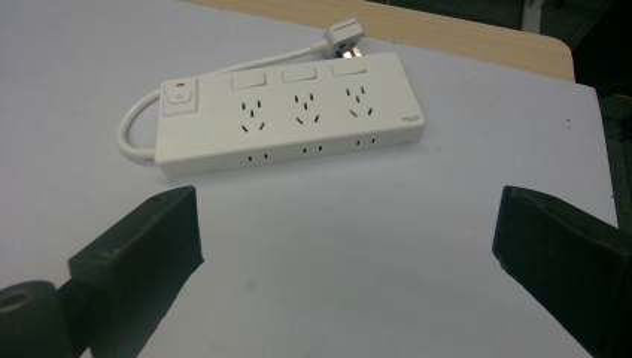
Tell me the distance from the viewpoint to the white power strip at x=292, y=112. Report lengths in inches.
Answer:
Maybe 10.3 inches.
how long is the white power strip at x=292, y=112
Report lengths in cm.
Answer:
It comes to about 20.8 centimetres.
